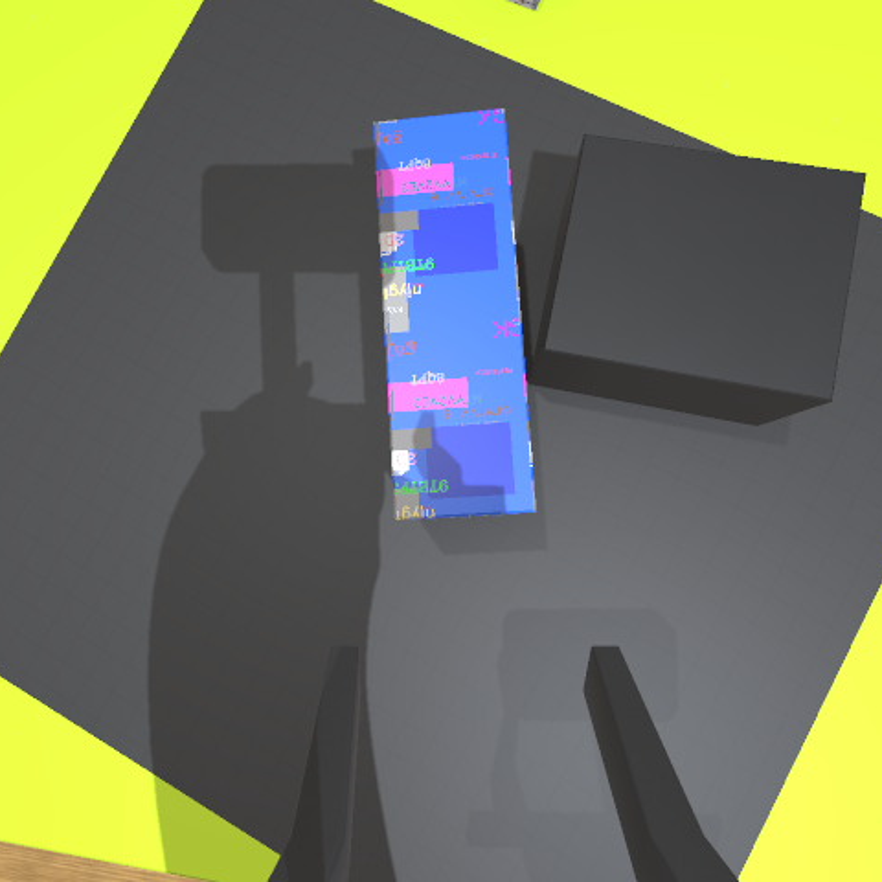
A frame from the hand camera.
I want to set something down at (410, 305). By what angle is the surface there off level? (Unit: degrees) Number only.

0

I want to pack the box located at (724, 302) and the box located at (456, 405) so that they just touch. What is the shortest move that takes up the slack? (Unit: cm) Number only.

1

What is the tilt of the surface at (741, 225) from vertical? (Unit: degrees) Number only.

90

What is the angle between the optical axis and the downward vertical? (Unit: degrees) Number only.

7

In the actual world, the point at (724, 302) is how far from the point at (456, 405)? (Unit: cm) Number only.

12

